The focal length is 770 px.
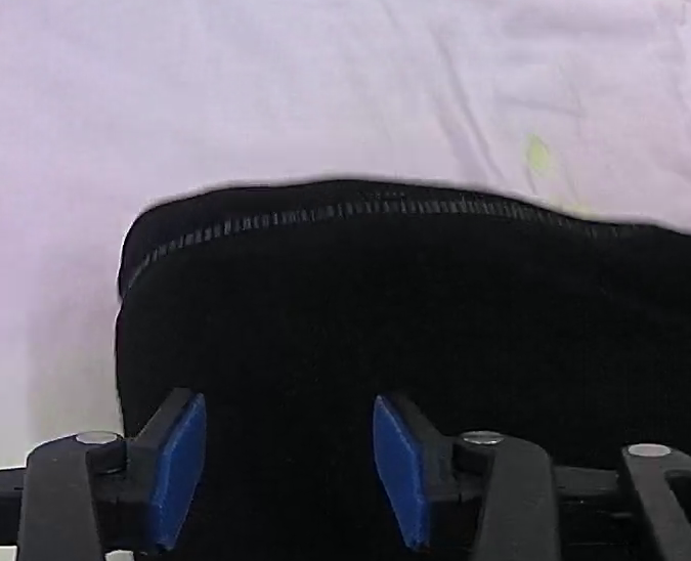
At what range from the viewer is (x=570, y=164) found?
36.9 centimetres

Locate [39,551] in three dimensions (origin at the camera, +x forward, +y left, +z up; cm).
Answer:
(7.4, 3.2, -3.0)

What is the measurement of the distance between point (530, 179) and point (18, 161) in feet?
0.757

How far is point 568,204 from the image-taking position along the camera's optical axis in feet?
1.156

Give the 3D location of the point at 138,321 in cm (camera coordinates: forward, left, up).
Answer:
(20.9, 5.7, -1.2)

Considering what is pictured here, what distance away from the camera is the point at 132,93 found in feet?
1.074

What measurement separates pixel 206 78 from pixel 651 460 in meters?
0.292

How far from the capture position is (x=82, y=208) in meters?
0.287

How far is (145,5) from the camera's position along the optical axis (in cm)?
36.2

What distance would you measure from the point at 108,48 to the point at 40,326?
0.152 m

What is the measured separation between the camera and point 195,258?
8.46 inches

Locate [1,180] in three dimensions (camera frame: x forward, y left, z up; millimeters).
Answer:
(285, 138, 39)

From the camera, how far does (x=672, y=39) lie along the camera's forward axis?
0.468 meters

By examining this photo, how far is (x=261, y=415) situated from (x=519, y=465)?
111 mm

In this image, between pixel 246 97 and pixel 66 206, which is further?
pixel 246 97

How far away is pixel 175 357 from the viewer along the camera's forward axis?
20.4 centimetres

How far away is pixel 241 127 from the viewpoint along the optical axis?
0.331 meters

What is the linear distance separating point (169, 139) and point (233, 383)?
0.494ft

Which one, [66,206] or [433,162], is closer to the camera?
[66,206]

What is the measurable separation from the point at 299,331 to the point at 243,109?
159 millimetres
